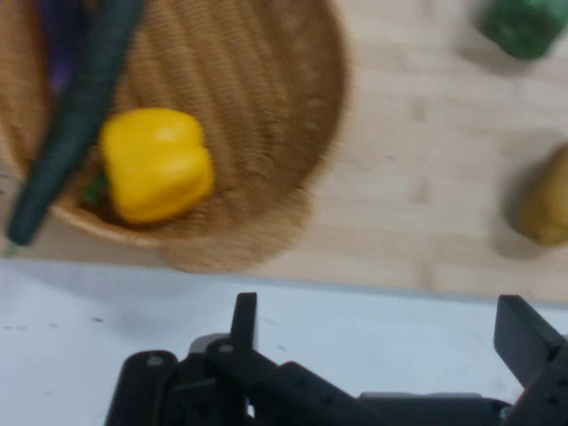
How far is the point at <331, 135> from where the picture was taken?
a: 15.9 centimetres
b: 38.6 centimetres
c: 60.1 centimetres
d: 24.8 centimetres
b
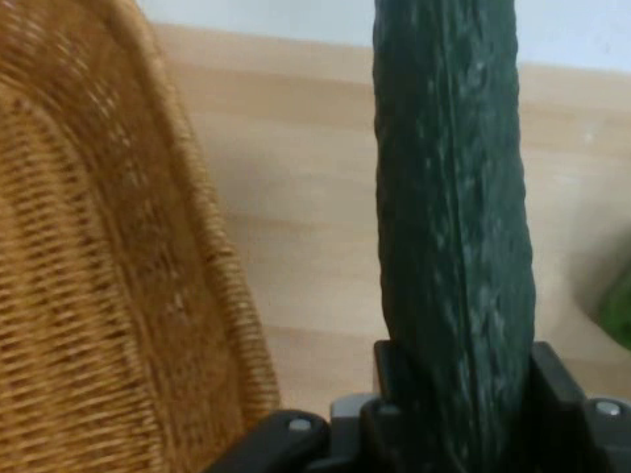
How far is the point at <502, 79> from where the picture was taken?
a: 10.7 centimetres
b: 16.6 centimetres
b
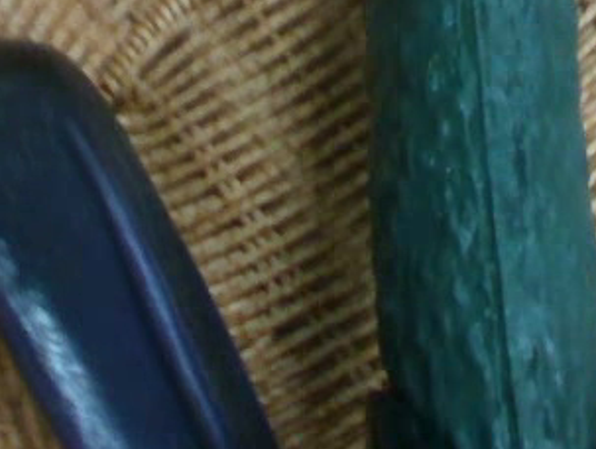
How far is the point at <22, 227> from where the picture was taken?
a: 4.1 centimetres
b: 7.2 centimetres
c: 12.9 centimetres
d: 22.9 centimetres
d
